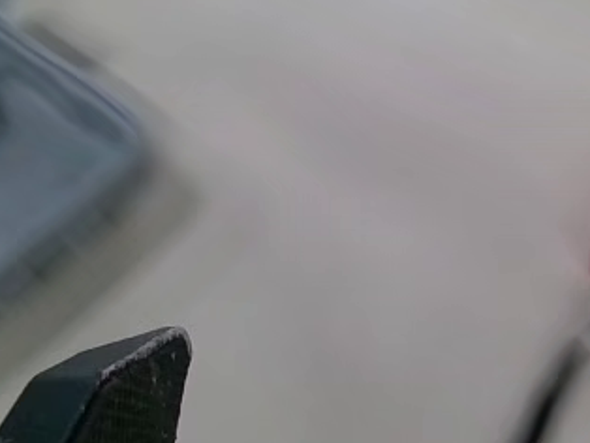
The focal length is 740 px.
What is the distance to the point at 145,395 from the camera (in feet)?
0.28

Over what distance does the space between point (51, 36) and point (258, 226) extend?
11.9 cm

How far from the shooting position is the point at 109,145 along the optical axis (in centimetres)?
24.1

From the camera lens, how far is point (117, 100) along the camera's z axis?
0.24 metres

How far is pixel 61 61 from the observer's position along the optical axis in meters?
0.25

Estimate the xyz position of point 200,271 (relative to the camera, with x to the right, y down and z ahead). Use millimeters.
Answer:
(-26, 14, 215)

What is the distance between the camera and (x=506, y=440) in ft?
0.57

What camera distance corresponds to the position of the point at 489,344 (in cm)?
19.1

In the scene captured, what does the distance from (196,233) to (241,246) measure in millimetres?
14

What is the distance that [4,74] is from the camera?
0.873 feet

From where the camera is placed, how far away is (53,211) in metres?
0.22

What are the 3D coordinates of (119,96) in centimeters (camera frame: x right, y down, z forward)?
(-5.7, -4.1, 26.0)

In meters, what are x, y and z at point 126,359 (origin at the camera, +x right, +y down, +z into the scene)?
(-0.018, 0.015, 0.082)

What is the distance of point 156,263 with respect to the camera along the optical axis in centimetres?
21.8
